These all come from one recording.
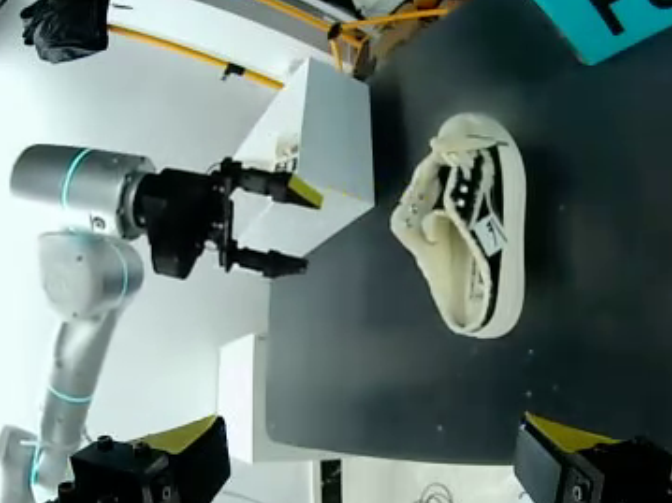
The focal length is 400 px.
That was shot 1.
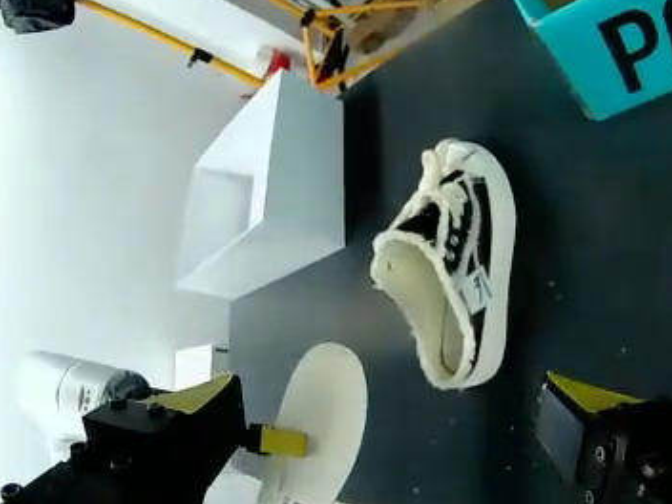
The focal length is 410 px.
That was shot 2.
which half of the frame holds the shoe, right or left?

right

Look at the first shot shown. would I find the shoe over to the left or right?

right

